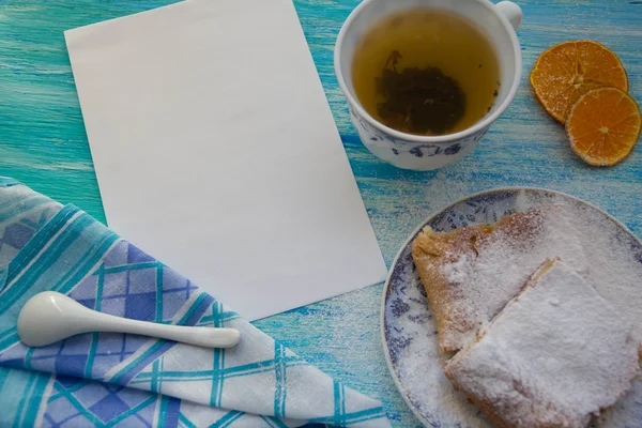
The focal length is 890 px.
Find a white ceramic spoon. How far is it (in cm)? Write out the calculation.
Pixel: (80, 319)
Edges: (18, 317), (239, 338)
Apparent span = sqrt((239 - 18)^2 + (338 - 317)^2) = 222 px
True span: about 12.7 cm
Distance = focal length * true span / apparent span = 890 * 12.7 / 222 = 50.9 cm
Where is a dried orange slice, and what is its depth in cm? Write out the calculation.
Pixel: (574, 75)
Edges: (534, 90), (616, 58)
Apparent span = sqrt((616 - 534)^2 + (90 - 58)^2) = 88 px
True span: about 5.6 cm
Distance = focal length * true span / apparent span = 890 * 5.6 / 88 = 56.6 cm
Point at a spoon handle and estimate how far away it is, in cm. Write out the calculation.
Pixel: (166, 331)
Edges: (86, 320), (239, 339)
Apparent span = sqrt((239 - 86)^2 + (339 - 320)^2) = 154 px
True span: about 8.9 cm
Distance = focal length * true span / apparent span = 890 * 8.9 / 154 = 51.4 cm
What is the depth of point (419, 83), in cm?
54.1
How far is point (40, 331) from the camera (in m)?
0.508
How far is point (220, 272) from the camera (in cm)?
54.6
